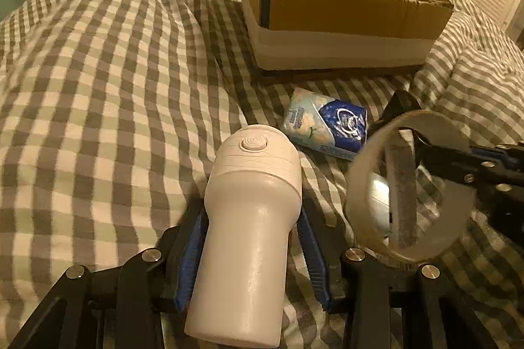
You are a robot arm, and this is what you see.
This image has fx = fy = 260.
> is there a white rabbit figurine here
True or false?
false
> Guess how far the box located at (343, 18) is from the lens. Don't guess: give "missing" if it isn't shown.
7.9 inches
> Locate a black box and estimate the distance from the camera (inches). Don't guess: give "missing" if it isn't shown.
missing
